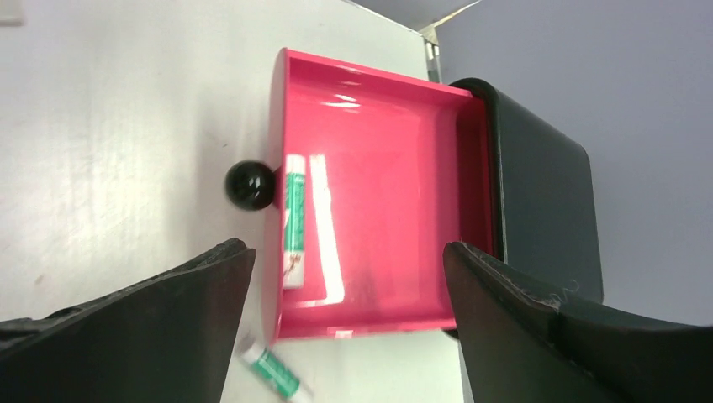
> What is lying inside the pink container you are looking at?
A green-and-white tube is lying inside the pink container.
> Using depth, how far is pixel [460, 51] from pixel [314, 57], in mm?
Pixel [460, 51] and pixel [314, 57] are 373 mm apart.
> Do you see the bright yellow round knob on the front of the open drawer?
No, the round knob is black.
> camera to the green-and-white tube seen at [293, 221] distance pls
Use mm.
Along the camera's viewing axis, the green-and-white tube seen at [293, 221] is 216 mm out.
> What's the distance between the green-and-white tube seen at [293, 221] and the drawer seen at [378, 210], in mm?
Measured in 3D, the distance from the green-and-white tube seen at [293, 221] to the drawer seen at [378, 210] is 68 mm.
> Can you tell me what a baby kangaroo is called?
A joey
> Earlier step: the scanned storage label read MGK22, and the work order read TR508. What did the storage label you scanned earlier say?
MGK22
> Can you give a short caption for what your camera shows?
Gripper above an open pink drawer
